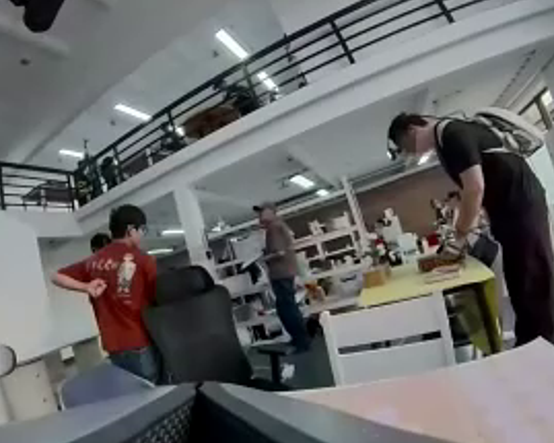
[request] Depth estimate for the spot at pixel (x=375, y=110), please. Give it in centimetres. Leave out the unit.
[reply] 377.3
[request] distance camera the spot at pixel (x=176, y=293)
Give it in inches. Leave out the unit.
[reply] 62.3
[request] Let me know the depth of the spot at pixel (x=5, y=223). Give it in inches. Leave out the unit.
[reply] 95.3
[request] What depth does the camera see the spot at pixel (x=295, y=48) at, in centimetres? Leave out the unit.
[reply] 396.0
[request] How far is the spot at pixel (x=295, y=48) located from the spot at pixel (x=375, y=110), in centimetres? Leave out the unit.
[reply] 135.2
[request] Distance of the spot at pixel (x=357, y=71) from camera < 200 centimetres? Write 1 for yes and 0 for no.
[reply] 0
